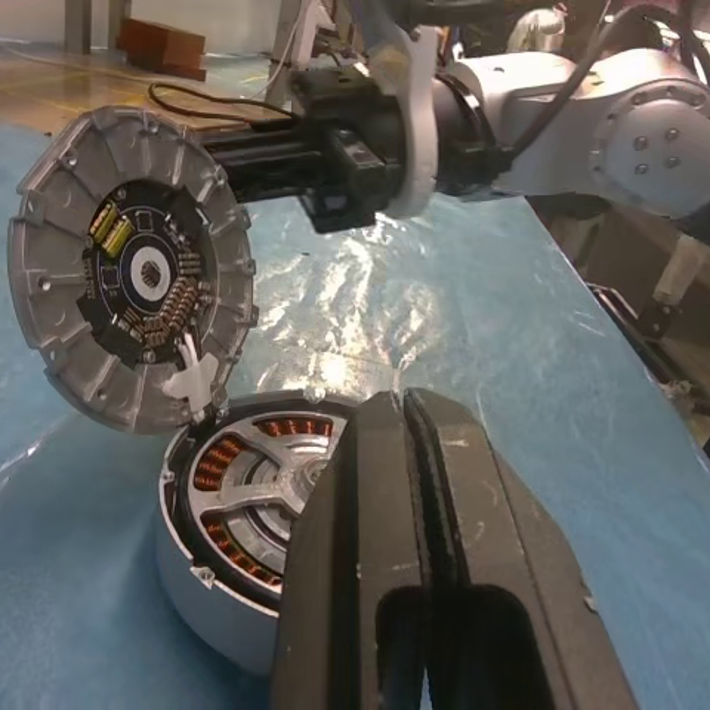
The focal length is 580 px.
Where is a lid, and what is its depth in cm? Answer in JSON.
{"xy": [129, 265], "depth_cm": 16.4}
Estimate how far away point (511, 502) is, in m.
0.070
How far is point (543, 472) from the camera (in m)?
0.262
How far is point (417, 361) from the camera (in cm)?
31.9
